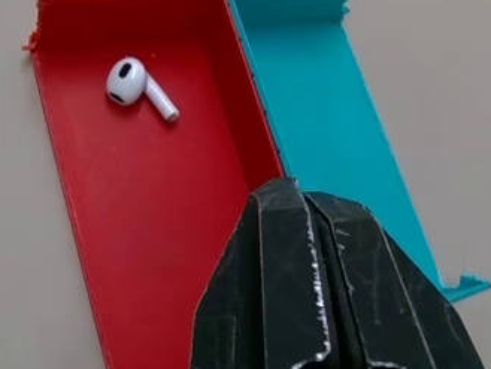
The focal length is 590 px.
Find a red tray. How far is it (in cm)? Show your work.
Pixel: (154, 188)
Endpoints: (70, 214), (279, 164)
Span in the image = sqrt((279 - 70)^2 + (214 - 164)^2) = 215 px
Physical span ≈ 7.9 cm
Depth = focal length * physical span / span in the image = 590 * 7.9 / 215 = 21.7 cm
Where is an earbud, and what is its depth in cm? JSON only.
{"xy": [127, 81], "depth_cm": 22.8}
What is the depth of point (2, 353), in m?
0.19
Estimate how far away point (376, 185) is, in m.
0.26
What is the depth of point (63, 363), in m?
0.20
